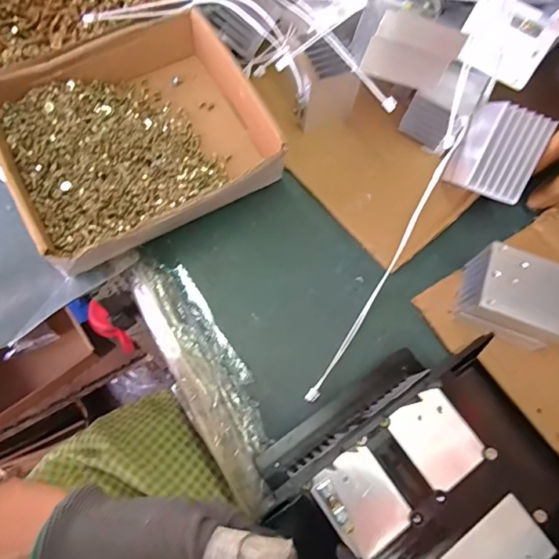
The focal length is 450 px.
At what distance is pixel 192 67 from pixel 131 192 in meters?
0.16

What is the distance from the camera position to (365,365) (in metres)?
0.38

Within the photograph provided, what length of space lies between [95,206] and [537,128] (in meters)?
0.36

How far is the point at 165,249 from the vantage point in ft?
1.28

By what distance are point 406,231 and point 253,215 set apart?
137 mm

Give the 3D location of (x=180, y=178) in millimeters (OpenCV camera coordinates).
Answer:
(-88, -90, 392)

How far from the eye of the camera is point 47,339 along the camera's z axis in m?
0.74

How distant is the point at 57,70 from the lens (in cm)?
39.3

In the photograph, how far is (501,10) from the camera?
37.0 centimetres

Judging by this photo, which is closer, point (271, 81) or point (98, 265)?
point (98, 265)

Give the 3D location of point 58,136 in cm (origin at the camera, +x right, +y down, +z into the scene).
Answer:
(-19.2, -12.4, 37.8)

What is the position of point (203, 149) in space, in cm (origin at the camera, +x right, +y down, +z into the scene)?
(-7.3, -12.4, 42.1)

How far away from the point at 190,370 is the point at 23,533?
157 mm

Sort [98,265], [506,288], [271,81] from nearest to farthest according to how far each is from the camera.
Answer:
[506,288]
[98,265]
[271,81]

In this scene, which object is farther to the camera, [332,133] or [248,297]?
[332,133]

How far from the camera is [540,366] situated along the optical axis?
1.270 ft

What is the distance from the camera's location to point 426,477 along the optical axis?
0.30 m

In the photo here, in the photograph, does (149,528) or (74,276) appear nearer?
(149,528)

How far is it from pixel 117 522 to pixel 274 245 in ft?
0.82

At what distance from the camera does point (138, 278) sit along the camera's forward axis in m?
0.38

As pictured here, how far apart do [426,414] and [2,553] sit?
0.26 m

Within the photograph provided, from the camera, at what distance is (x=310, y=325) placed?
388 mm

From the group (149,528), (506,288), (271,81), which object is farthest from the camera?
(271,81)
